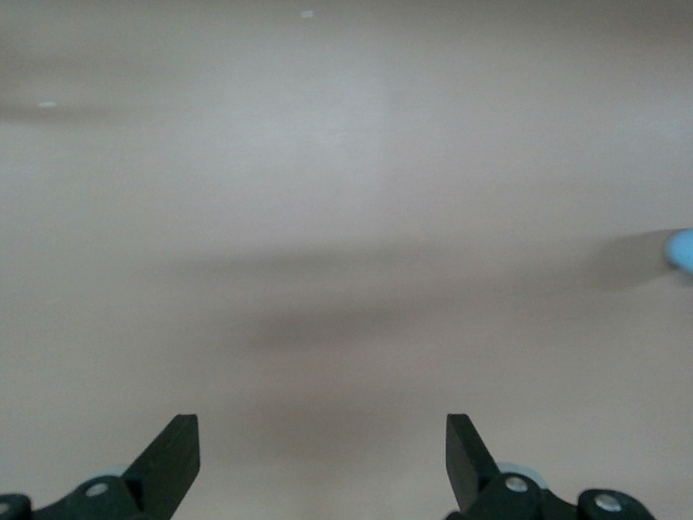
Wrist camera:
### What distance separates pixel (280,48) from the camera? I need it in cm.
about 50.6 cm

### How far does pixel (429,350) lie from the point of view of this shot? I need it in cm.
about 60.8 cm

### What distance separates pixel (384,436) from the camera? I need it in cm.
about 63.5 cm

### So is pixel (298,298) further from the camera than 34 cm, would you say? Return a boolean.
true

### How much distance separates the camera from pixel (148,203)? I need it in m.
about 0.537 m

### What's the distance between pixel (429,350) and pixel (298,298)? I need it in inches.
about 8.0 in

